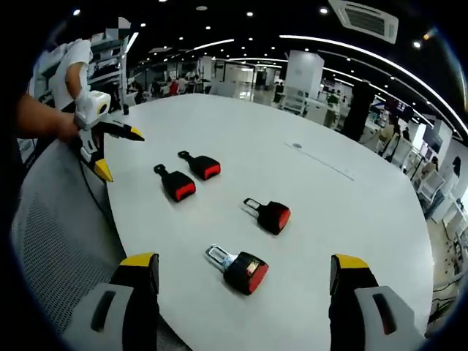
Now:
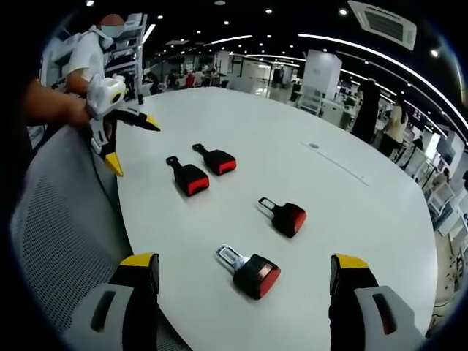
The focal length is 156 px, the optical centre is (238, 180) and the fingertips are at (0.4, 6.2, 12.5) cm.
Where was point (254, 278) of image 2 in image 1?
[243, 274]
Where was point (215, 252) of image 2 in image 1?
[204, 252]
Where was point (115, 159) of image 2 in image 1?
[104, 165]
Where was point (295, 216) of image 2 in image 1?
[280, 213]
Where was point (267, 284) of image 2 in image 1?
[256, 280]
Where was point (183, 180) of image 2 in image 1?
[170, 186]
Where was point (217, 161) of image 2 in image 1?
[202, 166]
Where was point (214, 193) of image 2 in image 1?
[201, 197]
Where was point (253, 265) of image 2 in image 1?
[241, 261]
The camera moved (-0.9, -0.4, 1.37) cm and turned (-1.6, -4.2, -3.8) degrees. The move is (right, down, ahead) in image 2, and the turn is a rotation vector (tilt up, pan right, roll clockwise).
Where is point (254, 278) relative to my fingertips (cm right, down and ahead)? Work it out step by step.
Match in image 1: (243, 274)
Lens distortion: too large to triangulate
Depth ≈ 16.4 cm
Right of the camera ≈ 1.9 cm
Down from the camera ≈ 12.1 cm
From the fingertips = (right, down, depth) - fingertips = (1.9, 12.1, 16.4) - (0.4, 6.2, 12.5) = (1.5, 5.9, 3.9) cm
Would closing now pinch that exact spot? no
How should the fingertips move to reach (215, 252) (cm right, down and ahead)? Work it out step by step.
Match in image 1: (204, 252)
Lens distortion: small
With the camera's turn undone = (204, 252) rotated by (1.6, 4.2, 3.8) degrees = (212, 244)
Shift in y = 244 - 252 = -8 px, too small to triangulate
Depth ≈ 21.9 cm
Right of the camera ≈ -3.6 cm
Down from the camera ≈ 11.0 cm
From the fingertips = (right, down, depth) - fingertips = (-3.6, 11.0, 21.9) - (0.4, 6.2, 12.5) = (-4.0, 4.8, 9.4) cm
Would closing now pinch that exact spot? no
